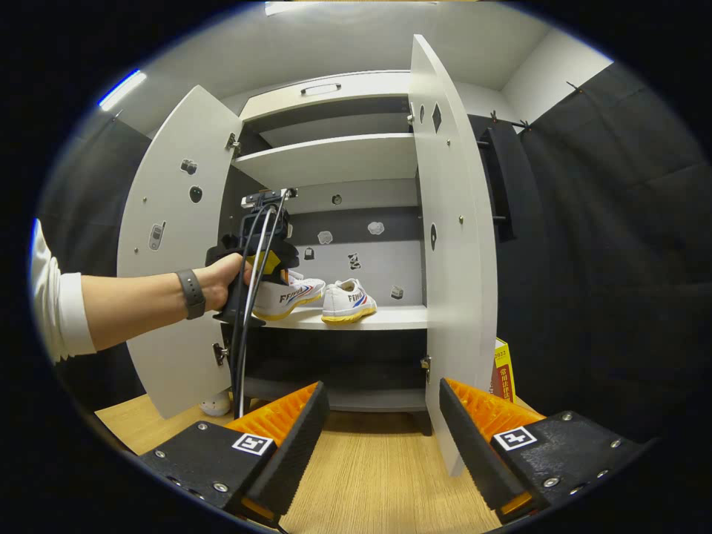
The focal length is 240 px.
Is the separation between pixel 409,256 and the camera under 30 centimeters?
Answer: No.
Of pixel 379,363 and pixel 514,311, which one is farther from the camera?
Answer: Pixel 514,311.
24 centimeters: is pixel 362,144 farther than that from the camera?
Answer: Yes.
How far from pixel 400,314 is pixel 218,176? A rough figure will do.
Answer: Approx. 57 centimeters.
